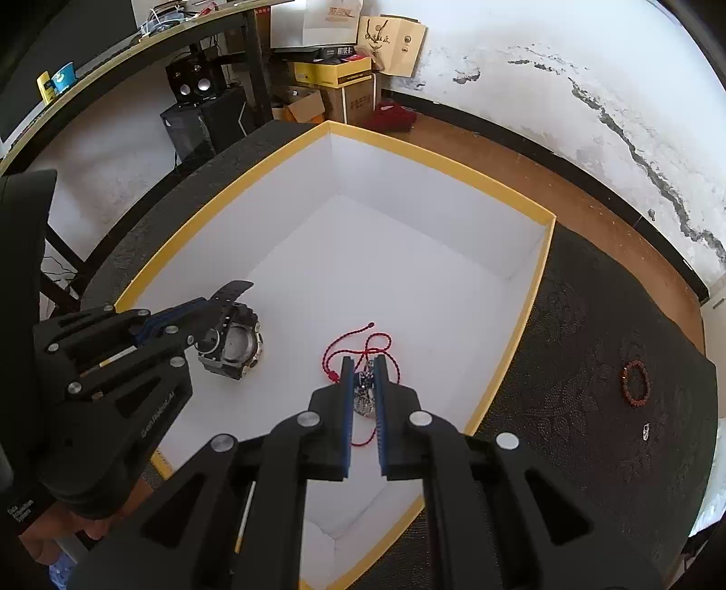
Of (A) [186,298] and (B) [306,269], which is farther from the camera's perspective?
(B) [306,269]

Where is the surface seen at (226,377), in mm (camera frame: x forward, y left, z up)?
(228, 128, -74)

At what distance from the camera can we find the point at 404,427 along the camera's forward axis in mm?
79

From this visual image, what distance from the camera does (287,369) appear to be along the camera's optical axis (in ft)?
0.77

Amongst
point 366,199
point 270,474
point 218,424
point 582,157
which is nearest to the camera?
point 270,474

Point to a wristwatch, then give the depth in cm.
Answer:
(234, 343), 22.1 cm

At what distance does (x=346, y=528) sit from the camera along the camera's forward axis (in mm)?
166

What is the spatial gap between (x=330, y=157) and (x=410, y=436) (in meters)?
0.29

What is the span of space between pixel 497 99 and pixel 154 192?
67.49 inches

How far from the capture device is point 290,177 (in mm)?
252

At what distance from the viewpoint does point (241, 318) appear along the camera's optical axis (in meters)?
0.22

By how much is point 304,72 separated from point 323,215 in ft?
3.68

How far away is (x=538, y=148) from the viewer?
3.516 ft

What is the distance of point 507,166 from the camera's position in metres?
1.10

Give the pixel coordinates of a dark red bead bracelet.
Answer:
[635,381]

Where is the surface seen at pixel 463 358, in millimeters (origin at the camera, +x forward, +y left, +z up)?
(234, -88, -54)

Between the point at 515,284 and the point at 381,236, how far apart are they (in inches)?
5.89

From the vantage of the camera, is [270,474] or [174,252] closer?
[270,474]

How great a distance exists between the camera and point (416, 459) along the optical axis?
0.07 metres
